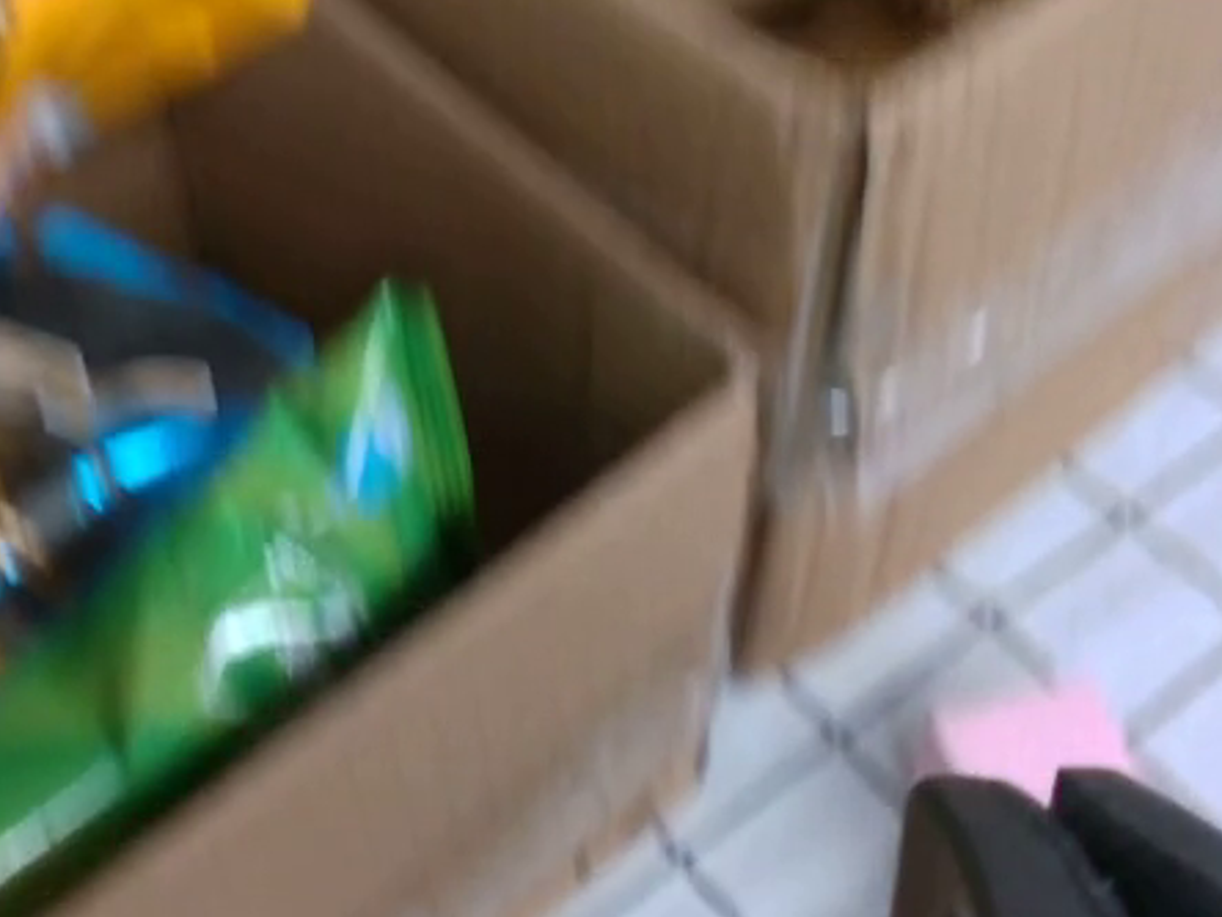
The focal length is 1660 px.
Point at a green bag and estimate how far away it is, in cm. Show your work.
Pixel: (334, 524)
Opposite edges: (64, 617), (208, 769)
Size in the image = √((208 - 64)² + (769 - 617)²) = 209 px
Actual size ≈ 3.5 cm
Depth = focal length · actual size / size in the image = 1660 · 3.5 / 209 = 27.8 cm
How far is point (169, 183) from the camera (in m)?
0.44
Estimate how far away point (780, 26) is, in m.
0.52
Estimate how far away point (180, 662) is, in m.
0.27
